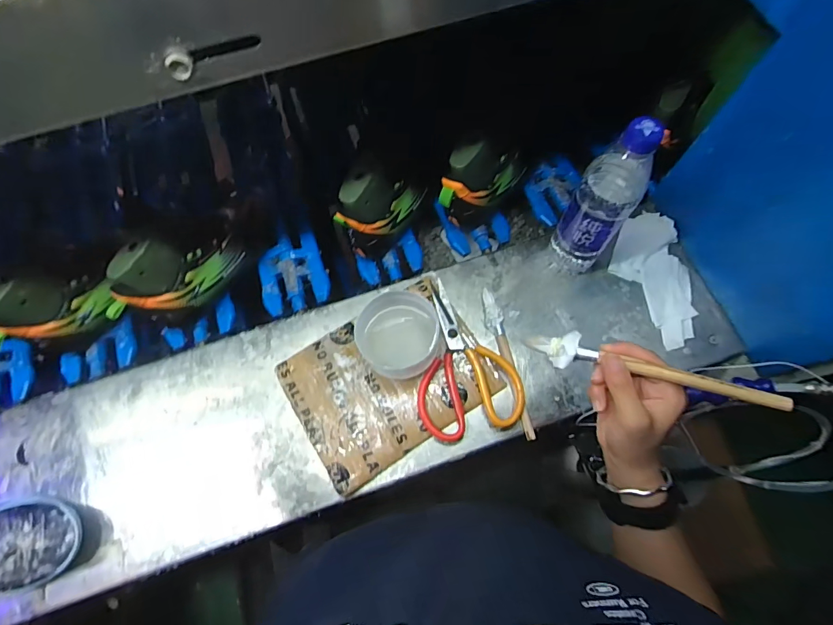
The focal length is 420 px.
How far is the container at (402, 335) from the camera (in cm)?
50.1
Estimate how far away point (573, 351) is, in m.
0.34
